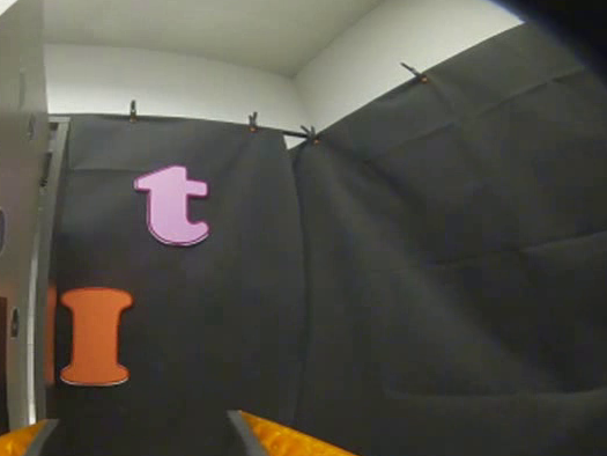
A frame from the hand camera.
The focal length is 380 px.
Q1. Which one is deeper in the image, the surface at (208,154) or the surface at (229,369)?
A1. the surface at (208,154)

Q2. Depth reading at the surface at (133,352)?
A2. 896 mm

Q3. What distance separates the surface at (266,299) from the camera?
A3. 1166 mm

Q4. Less than 400 mm between the lens and the surface at (138,313)? Reply YES or NO.
A4. NO

Q5. Give me the range from the camera to the surface at (165,233).
A5. 1064 mm

Q6. Estimate how far from the lens the surface at (189,426) is.
A6. 912 mm

